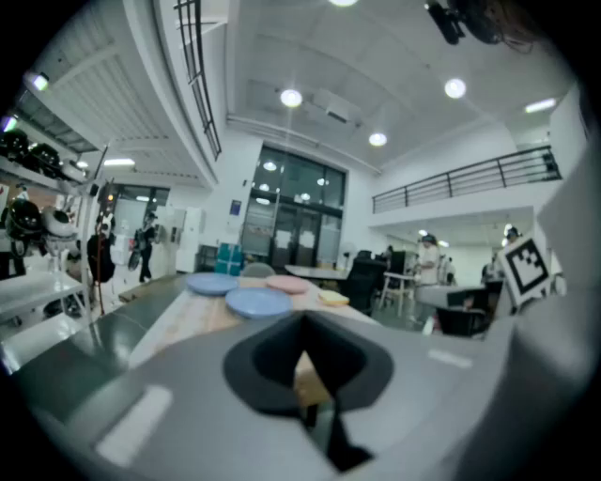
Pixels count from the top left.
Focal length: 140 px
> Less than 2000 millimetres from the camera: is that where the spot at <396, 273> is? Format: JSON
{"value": false}
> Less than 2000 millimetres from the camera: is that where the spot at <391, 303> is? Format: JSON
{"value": false}
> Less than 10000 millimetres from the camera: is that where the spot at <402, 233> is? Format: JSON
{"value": true}
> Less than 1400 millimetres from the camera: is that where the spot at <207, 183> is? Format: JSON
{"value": false}
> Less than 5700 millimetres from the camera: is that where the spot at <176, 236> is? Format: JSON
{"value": true}
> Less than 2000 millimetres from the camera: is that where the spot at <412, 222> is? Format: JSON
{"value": false}
